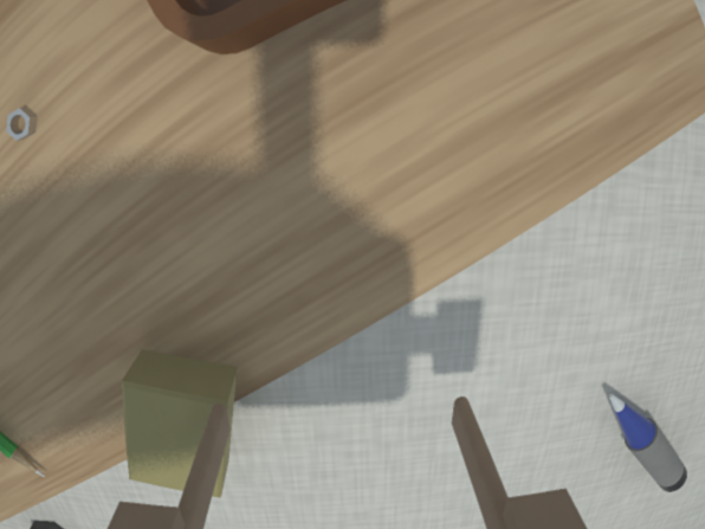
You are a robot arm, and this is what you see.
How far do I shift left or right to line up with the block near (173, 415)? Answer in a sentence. The TCP must translate sideways to align with the block near (173, 415), by 5.4 centimeters to the left.
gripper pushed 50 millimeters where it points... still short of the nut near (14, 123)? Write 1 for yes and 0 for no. 0
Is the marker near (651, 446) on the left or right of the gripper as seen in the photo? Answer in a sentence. Horizontally, the marker near (651, 446) is offset from the gripper to the right.
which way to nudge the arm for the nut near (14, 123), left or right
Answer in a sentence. Relative to the gripper, the nut near (14, 123) is on the left.
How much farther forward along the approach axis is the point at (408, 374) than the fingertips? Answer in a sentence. Only counting the approach direction, the point at (408, 374) is forward of the fingertip plane by 3.0 centimeters.
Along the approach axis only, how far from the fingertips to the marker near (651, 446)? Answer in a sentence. Along where the gripper points, the separation between its tips and the marker near (651, 446) is 1.5 centimeters.
